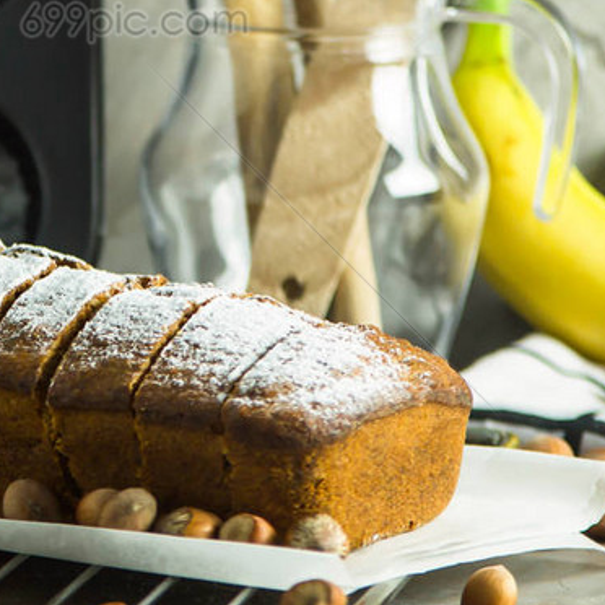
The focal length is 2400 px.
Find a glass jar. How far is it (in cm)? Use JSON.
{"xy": [396, 85], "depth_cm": 76.6}
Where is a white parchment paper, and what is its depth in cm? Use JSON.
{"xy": [459, 534], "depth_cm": 63.0}
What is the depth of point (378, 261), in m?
0.771
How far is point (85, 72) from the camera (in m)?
0.840
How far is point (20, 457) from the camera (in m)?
0.646
